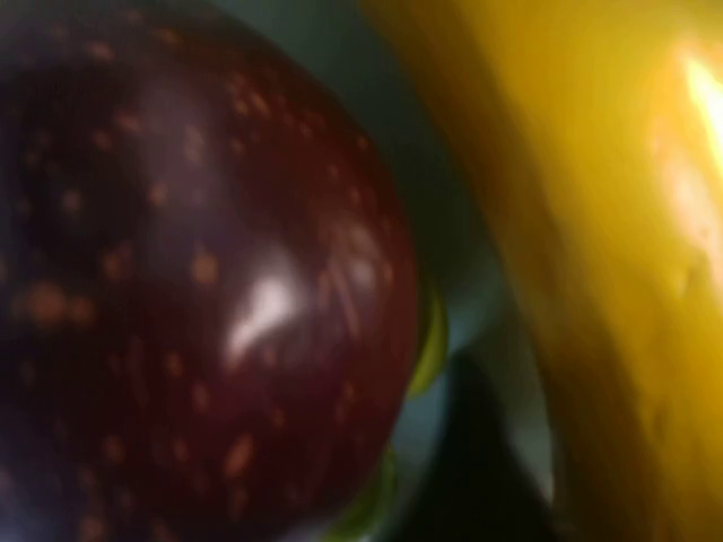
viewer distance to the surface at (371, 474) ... 74 mm.
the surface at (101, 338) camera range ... 55 mm.
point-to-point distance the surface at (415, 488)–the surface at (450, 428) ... 15 mm.
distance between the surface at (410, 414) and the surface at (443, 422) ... 5 mm.
